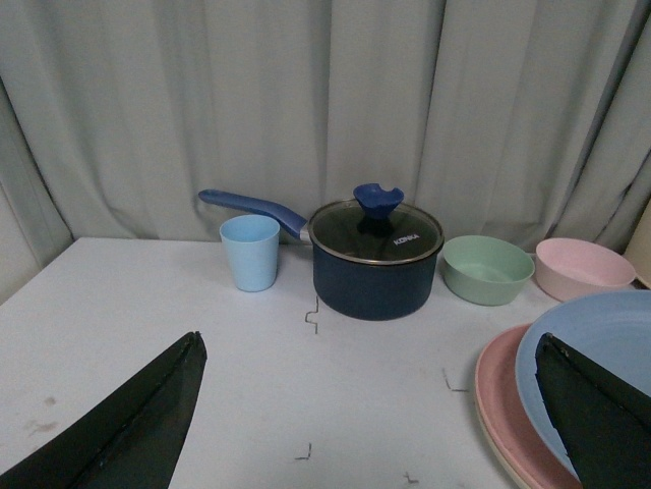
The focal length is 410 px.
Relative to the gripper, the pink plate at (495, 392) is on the right.
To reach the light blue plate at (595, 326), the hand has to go right.
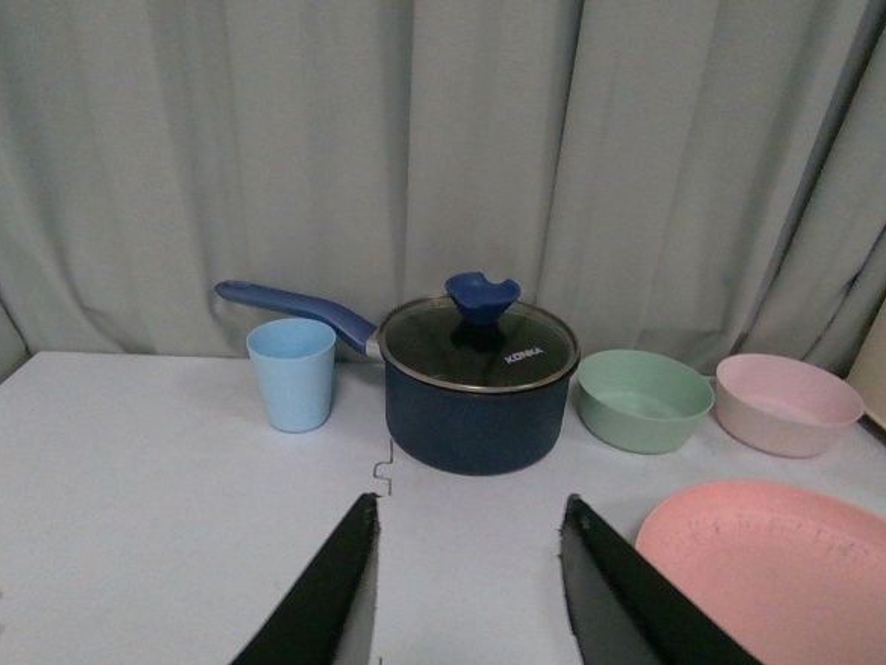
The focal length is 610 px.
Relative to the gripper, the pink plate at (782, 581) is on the right.
